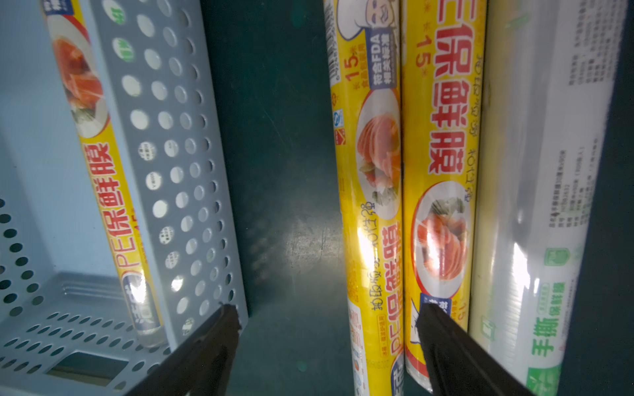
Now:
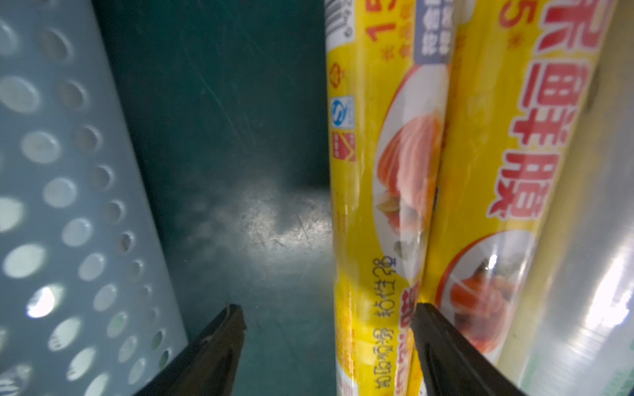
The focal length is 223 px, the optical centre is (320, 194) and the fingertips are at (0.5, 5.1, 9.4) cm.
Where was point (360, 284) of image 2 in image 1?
[355, 225]
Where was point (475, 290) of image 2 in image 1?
[430, 227]
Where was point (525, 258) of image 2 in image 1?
[460, 203]
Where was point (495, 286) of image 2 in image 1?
[443, 222]
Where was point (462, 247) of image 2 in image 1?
[419, 197]
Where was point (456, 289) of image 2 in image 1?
[420, 228]
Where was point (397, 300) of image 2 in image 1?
[379, 234]
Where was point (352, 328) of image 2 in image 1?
[353, 260]
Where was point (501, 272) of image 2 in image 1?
[444, 211]
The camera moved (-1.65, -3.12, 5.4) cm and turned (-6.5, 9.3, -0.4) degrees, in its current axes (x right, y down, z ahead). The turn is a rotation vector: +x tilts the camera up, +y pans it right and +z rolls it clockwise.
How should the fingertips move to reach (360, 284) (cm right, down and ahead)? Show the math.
Match in image 1: (355, 225)
Lens distortion: small
Corrected for the turn = (355, 225) rotated by (6.5, -9.3, 0.4) degrees = (318, 199)
Parallax in y = 199 - 284 = -85 px
Pixels from centre = 199 - 194 = 5 px
Depth = (focal length × move down - pixels from centre × move ahead) / parallax = (223 × (-3.12) - 5 × 5.4) / (-85) = (-695.76 - 27) / (-85) = -722.76 / (-85) = 8.5 cm
Right of the camera ≈ 1.5 cm
Down from the camera ≈ 3.2 cm
Offset = (right, down, depth) - fingertips = (1.5, 3.2, 8.5) - (0.5, 5.1, 9.4) = (1.0, -1.9, -0.9) cm
If I closed now, would that point be between the fingertips? no
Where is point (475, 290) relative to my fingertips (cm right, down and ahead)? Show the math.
Match in image 1: (430, 227)
Lens distortion: small
Corrected for the turn = (430, 227) rotated by (6.5, -9.3, 0.4) degrees = (387, 201)
Parallax in y = 201 - 290 = -89 px
Pixels from centre = 201 - 194 = 7 px
Depth = (focal length × move down - pixels from centre × move ahead) / parallax = (223 × (-3.12) - 7 × 5.4) / (-89) = (-695.76 - 37.8) / (-89) = -733.56 / (-89) = 8.2 cm
Right of the camera ≈ 5.7 cm
Down from the camera ≈ 3.3 cm
Offset = (right, down, depth) - fingertips = (5.7, 3.3, 8.2) - (0.5, 5.1, 9.4) = (5.2, -1.8, -1.2) cm
If I closed now, would that point be between the fingertips? no
